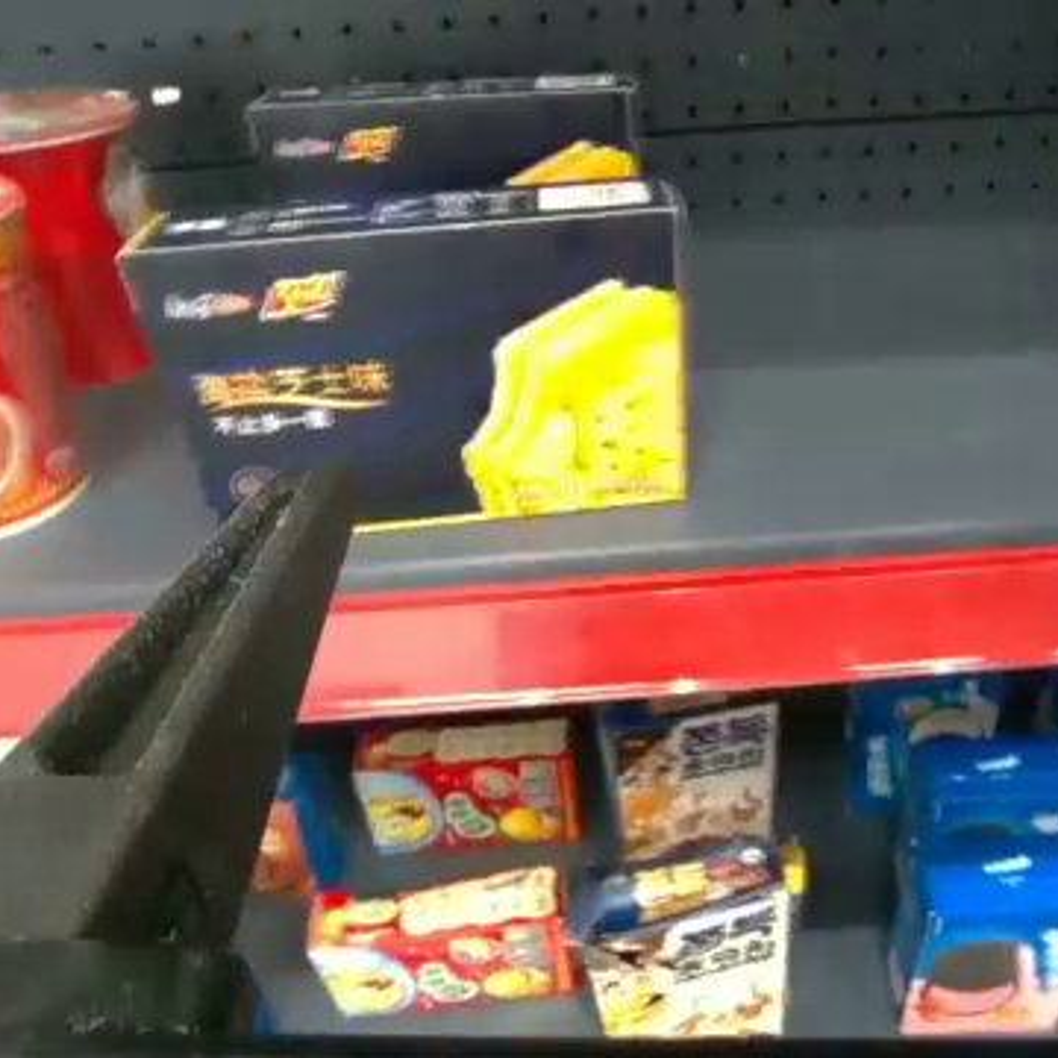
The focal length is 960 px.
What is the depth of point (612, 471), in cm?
32.5
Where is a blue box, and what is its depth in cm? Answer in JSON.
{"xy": [1000, 900], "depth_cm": 51.5}
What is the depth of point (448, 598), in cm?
31.1
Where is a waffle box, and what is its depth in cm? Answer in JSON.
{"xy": [427, 339], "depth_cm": 28.9}
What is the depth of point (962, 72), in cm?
50.4
